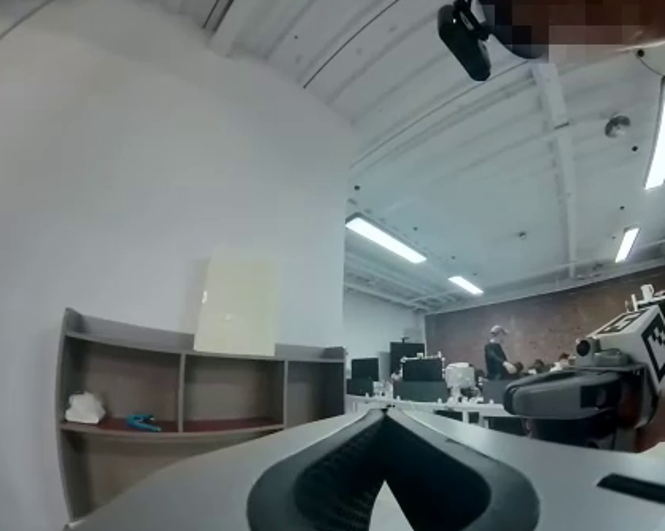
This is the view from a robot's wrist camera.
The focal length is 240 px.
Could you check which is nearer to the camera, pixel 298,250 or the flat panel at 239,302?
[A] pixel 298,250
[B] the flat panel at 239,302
B
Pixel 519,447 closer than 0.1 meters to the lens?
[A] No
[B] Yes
B
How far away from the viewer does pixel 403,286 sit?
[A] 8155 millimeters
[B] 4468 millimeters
B
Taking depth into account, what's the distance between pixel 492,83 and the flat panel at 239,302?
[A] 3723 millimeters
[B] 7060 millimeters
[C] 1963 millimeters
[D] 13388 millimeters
C
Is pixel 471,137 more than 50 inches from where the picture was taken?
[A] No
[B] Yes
B
